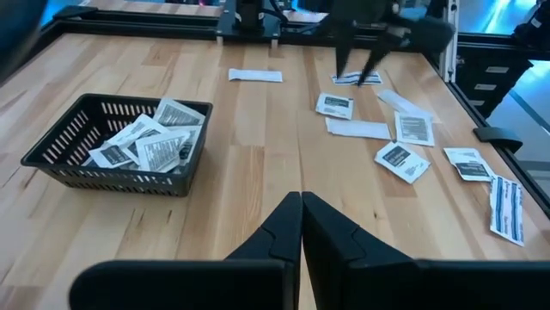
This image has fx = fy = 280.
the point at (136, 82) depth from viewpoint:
44.3 centimetres.
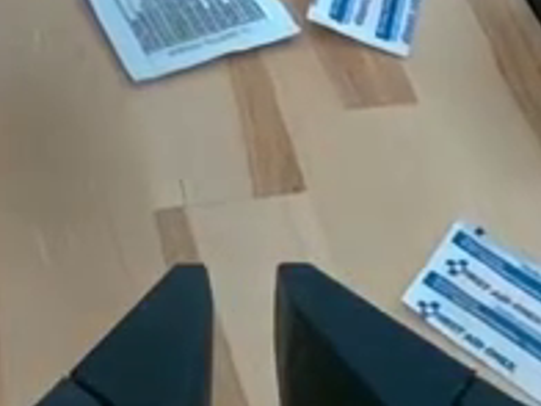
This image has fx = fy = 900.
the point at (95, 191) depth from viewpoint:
23.8 centimetres.
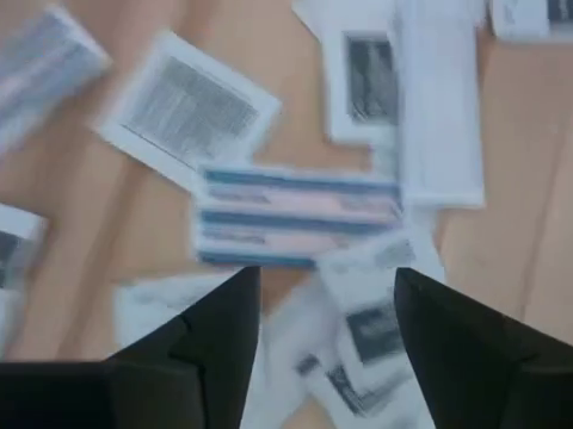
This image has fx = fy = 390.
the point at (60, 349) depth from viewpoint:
14.3 centimetres.
